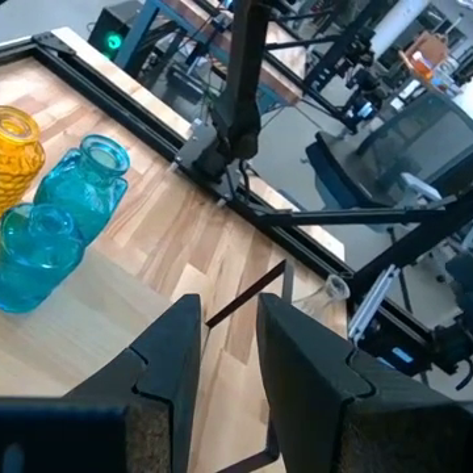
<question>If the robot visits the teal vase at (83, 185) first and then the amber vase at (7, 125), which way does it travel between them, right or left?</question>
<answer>left</answer>
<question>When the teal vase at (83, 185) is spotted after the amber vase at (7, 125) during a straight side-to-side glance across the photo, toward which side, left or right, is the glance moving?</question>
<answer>right</answer>
